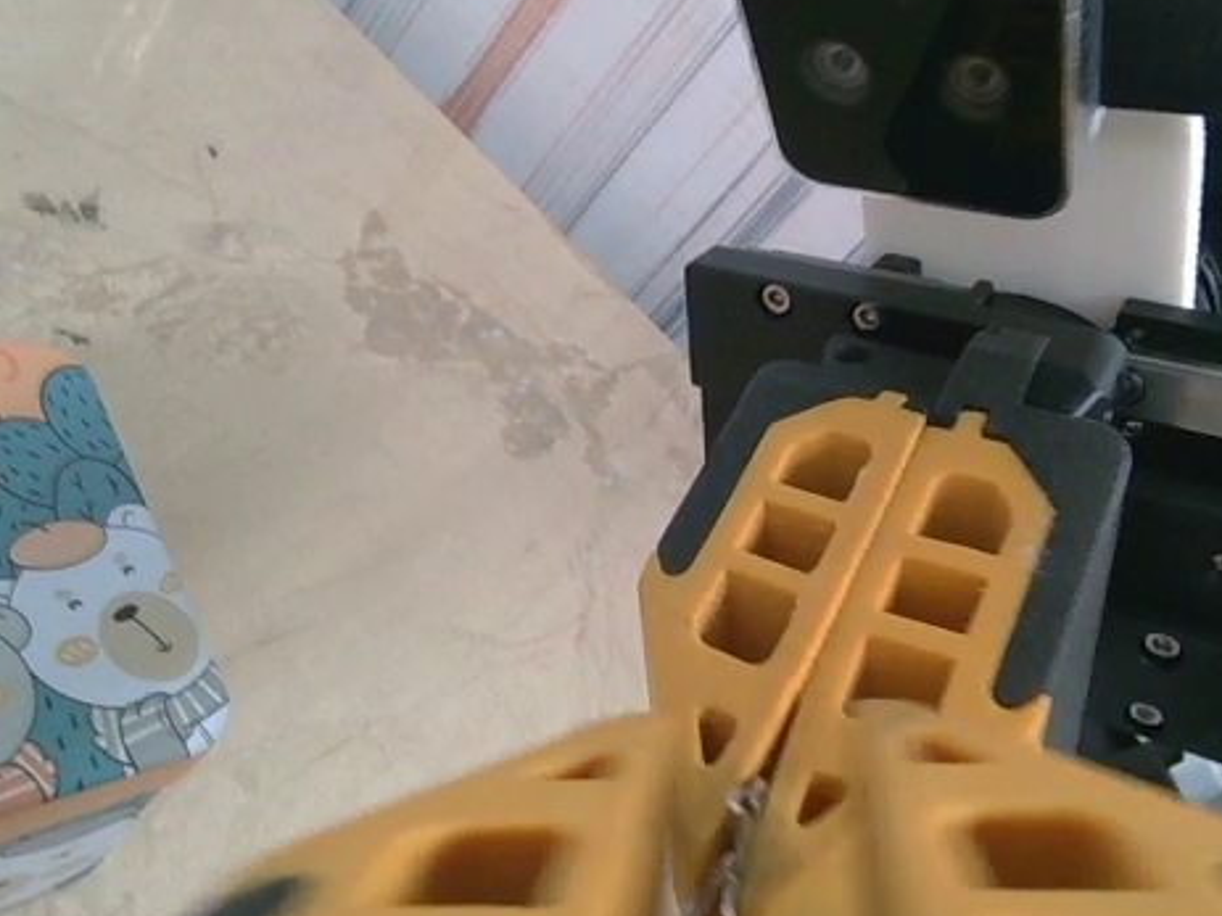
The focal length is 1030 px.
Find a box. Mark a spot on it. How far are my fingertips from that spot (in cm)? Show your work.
Where the fingertips would meet: at (755, 748), depth: about 9.4 cm
Box: at (67, 685), depth: about 23.0 cm
Forward = object depth - fingertip depth = 23.0 - 9.4 = 13.6 cm
Right of the fingertips: about -15.4 cm
Down from the fingertips: about 3.6 cm
Distance = sqrt(forward^2 + right^2 + down^2) = sqrt(13.6^2 + (-15.4)^2 + 3.6^2) = 20.9 cm
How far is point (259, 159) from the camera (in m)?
0.536
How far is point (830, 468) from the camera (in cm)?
13.8
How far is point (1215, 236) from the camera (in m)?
0.212
